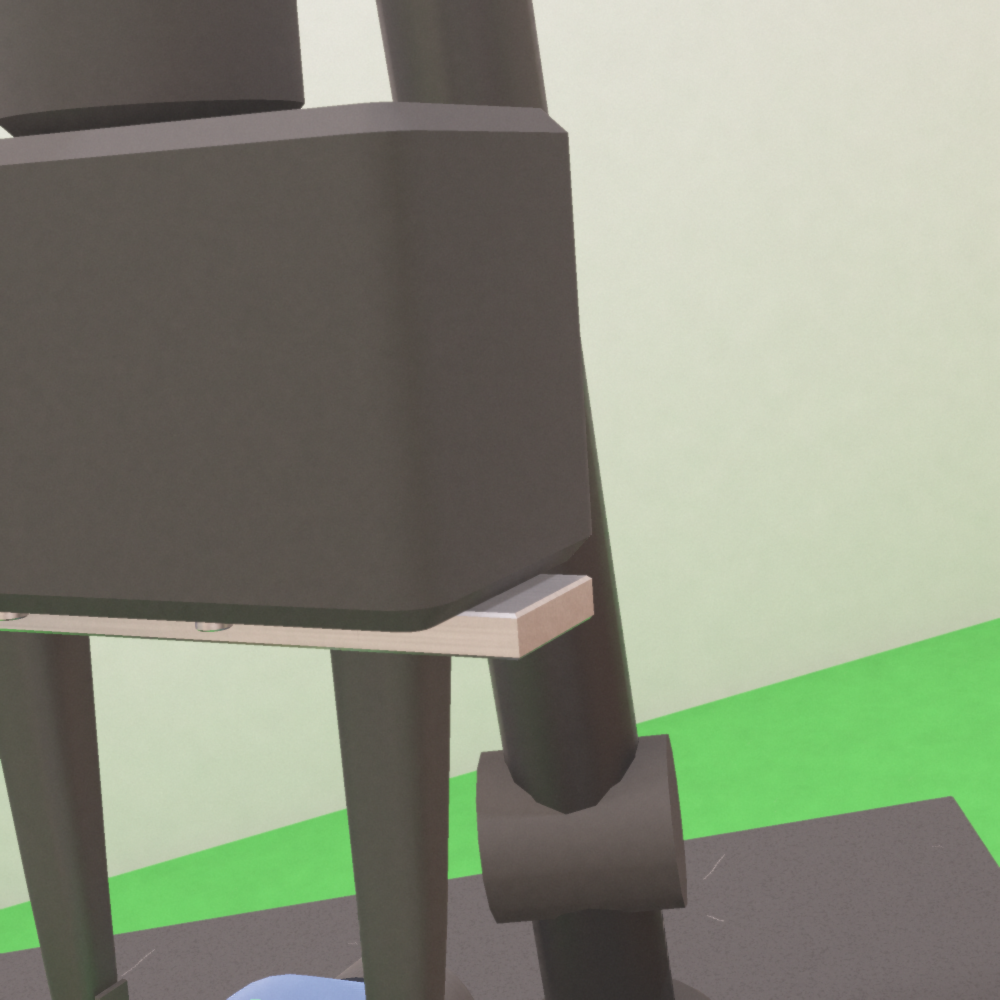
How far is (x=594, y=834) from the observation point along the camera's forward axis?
29.05 inches

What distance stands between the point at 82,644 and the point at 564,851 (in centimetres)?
49.0

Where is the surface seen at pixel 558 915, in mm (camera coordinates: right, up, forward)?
(25, -175, 761)

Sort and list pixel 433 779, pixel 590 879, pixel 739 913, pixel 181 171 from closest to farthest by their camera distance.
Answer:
pixel 181 171 → pixel 433 779 → pixel 590 879 → pixel 739 913

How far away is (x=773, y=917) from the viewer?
0.938m

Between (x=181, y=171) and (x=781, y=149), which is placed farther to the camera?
(x=781, y=149)

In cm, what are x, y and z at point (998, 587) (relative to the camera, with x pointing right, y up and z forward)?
(86.2, -15.1, 312.5)

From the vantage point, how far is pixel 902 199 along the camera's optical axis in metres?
2.883

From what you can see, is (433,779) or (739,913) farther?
(739,913)

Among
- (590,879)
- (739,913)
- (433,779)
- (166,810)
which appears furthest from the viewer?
(166,810)

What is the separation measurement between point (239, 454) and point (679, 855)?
57.0 cm

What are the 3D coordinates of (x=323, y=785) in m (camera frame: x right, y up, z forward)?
(-0.274, -0.443, 2.807)

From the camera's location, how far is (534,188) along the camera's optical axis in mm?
236

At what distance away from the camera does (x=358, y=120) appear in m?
0.207

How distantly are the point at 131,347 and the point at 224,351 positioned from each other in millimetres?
14

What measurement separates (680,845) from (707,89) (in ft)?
6.944

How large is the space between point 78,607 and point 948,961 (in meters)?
0.726

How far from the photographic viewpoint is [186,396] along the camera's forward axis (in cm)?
22.2

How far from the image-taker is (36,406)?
0.233 meters

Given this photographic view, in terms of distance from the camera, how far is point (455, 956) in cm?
94.9

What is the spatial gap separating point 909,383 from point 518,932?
2.155m

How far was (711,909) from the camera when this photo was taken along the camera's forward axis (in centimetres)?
95.4

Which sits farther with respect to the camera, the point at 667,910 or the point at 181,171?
the point at 667,910
